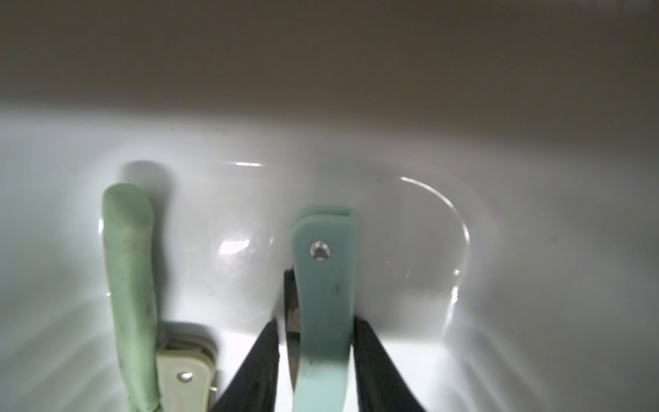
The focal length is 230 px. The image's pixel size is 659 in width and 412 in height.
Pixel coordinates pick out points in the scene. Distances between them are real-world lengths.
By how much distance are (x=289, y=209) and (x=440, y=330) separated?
0.249 feet

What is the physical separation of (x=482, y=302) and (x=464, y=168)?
0.168ft

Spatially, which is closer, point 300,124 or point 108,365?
point 300,124

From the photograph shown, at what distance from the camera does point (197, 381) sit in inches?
3.68

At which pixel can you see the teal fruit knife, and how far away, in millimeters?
(323, 285), 78 millimeters

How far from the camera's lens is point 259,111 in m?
0.07

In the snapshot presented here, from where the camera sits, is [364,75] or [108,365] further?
[108,365]

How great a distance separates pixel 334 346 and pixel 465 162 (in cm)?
7.4

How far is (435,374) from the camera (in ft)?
0.33

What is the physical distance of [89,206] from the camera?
0.252ft

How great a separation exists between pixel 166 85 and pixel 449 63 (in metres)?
0.08

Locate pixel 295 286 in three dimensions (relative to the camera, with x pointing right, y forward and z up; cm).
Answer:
(-0.9, 8.2, -2.8)

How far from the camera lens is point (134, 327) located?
8.2 centimetres

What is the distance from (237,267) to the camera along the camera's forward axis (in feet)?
0.28

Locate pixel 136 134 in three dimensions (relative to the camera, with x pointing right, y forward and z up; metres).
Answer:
(-0.056, 0.070, 0.019)

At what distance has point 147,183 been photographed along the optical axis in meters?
0.07

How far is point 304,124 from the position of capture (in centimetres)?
6.9
